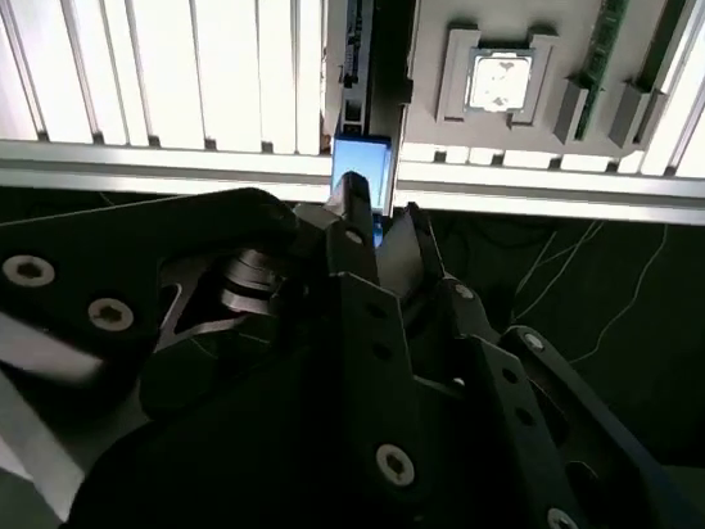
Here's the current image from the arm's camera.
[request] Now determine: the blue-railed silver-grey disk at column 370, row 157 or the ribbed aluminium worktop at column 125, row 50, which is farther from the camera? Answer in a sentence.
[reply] Of the pair the blue-railed silver-grey disk at column 370, row 157 and the ribbed aluminium worktop at column 125, row 50, the one farther out is the ribbed aluminium worktop.
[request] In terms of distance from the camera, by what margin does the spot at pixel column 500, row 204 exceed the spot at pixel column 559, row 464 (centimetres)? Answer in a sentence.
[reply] How much farther the spot at pixel column 500, row 204 is than the spot at pixel column 559, row 464 from the camera: 29.0cm.
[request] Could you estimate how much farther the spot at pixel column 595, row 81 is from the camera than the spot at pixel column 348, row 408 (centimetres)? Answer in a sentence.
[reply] The spot at pixel column 595, row 81 sits deeper in the scene than the spot at pixel column 348, row 408, by 22.0cm.
